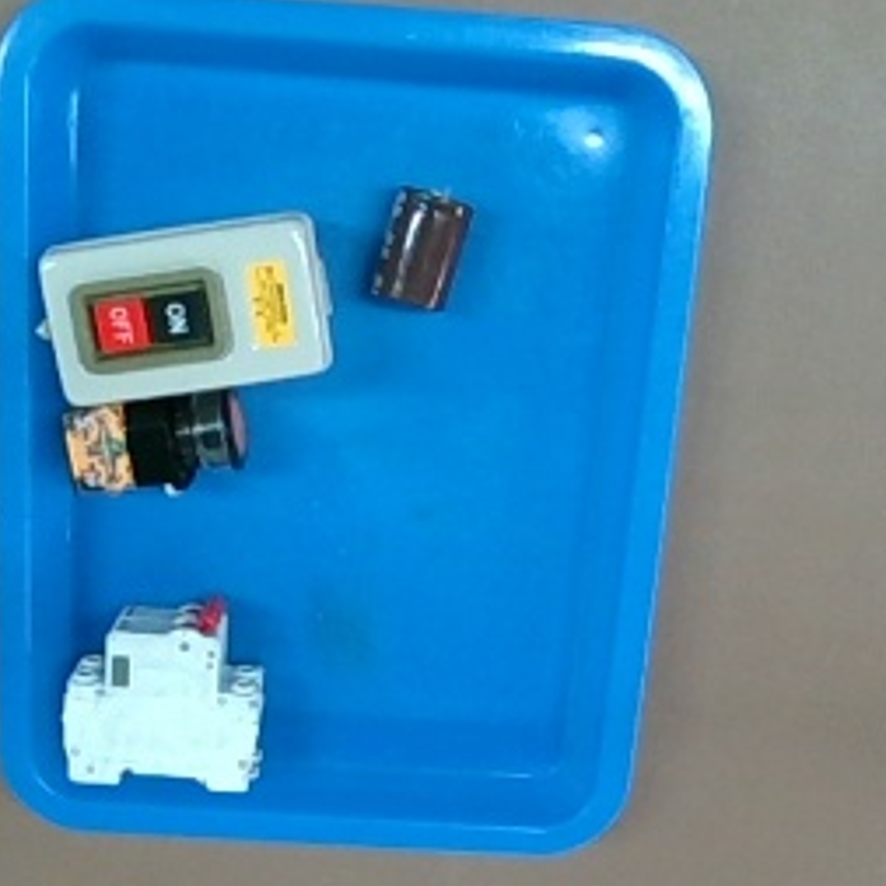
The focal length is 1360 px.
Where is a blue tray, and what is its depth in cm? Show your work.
Location: (628, 414)
Edge pixels: (293, 841), (360, 6)
Apparent size = √((360 - 293)² + (841 - 6)²) = 838 px
Real size ≈ 33.0 cm
Depth = focal length · real size / apparent size = 1360 · 33.0 / 838 = 53.6 cm
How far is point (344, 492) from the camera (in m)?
0.56
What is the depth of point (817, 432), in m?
0.56
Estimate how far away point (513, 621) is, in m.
0.58
